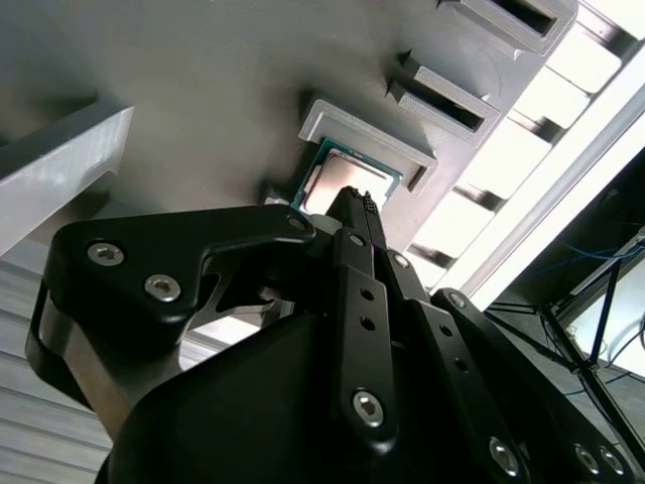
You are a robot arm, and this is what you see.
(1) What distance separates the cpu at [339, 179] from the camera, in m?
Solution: Approximately 0.169 metres
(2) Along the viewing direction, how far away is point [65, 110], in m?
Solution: Approximately 0.169 metres
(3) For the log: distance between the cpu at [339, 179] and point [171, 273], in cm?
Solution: Approximately 10.3 centimetres
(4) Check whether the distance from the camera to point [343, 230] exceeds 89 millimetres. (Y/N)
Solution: Y
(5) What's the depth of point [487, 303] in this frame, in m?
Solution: Approximately 0.229 metres
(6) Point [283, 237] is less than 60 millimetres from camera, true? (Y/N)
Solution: N
